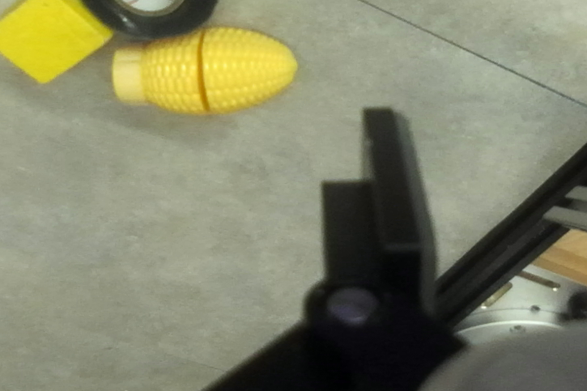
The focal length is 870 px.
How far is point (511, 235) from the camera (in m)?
0.471
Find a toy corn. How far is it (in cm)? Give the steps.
Position in the image: (206, 70)
Edges: (112, 70), (296, 70)
Size in pixels = 296 - 112 = 184 px
True size ~ 7.9 cm
Depth = focal length * true size / size in pixels = 870 * 7.9 / 184 = 37.4 cm
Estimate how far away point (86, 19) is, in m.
0.352
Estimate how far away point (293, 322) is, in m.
0.554
